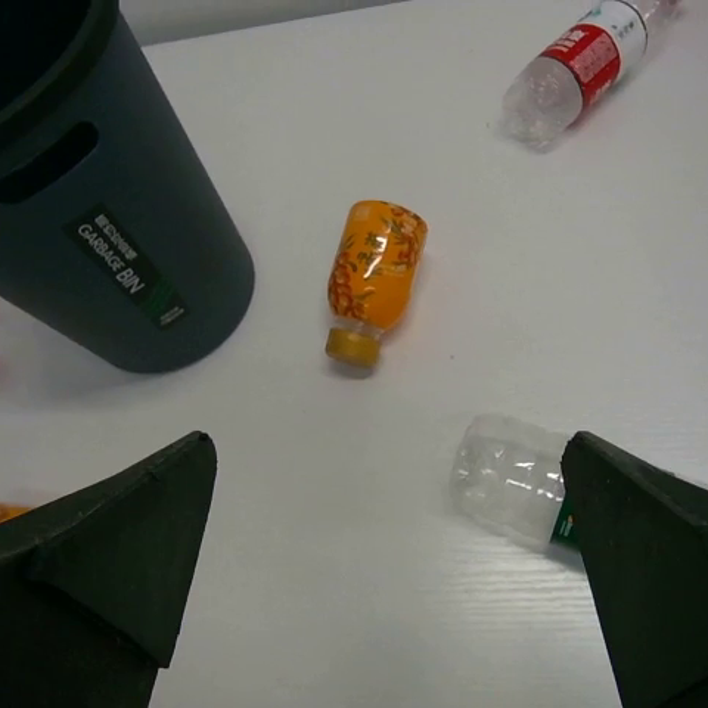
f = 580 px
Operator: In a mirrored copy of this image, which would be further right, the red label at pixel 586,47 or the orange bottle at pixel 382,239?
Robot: the orange bottle
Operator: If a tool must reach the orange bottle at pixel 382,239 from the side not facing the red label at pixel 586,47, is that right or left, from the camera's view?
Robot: left
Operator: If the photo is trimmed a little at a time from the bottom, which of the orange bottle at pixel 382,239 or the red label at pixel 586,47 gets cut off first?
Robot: the orange bottle
